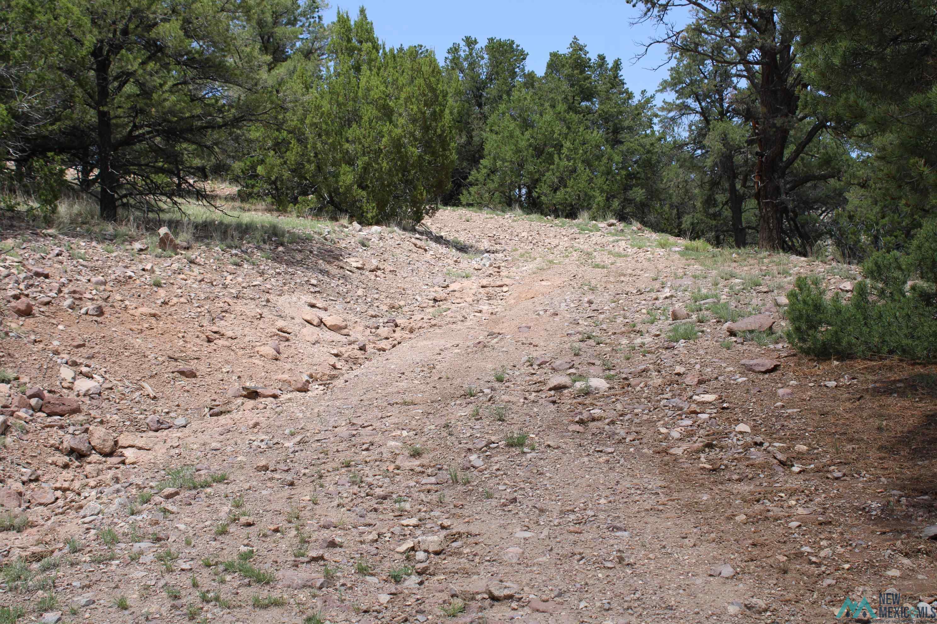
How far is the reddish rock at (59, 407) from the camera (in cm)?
540.6
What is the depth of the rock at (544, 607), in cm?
343.6
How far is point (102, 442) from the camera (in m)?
5.270
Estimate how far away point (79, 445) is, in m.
5.141
